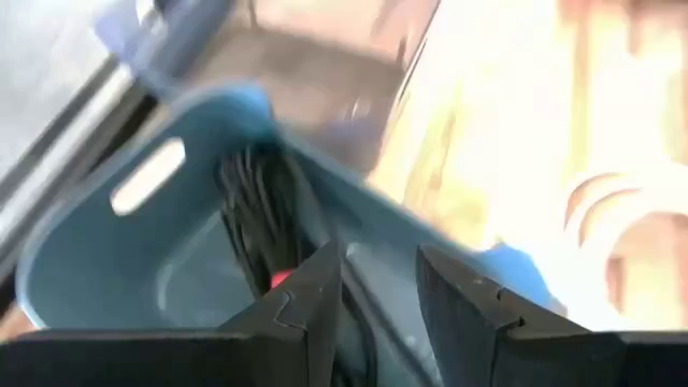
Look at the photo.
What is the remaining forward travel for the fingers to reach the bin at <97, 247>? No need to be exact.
Around 0.06 m to go.
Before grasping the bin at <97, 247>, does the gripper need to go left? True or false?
true
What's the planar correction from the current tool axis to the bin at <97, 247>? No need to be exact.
It's 0.14 m to the left and 0.03 m down in the gripper's frame.
